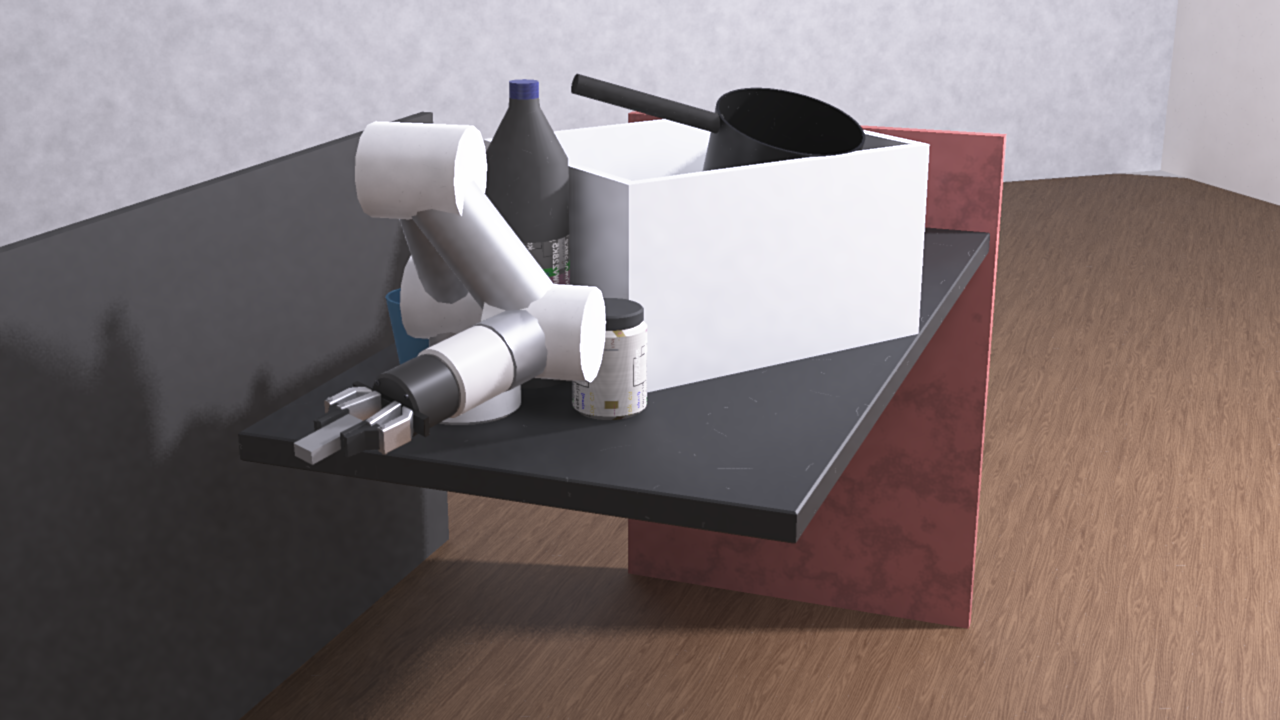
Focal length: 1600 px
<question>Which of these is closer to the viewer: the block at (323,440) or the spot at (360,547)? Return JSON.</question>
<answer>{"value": "block at (323,440)"}</answer>
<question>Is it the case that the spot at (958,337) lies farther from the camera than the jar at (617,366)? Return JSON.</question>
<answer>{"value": true}</answer>
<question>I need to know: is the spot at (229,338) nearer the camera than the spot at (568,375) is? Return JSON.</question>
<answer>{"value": false}</answer>
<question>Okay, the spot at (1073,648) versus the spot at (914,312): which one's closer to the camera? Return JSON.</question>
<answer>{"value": "spot at (914,312)"}</answer>
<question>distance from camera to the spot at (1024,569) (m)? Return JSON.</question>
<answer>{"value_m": 2.73}</answer>
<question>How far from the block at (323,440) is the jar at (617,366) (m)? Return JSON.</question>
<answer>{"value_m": 0.36}</answer>
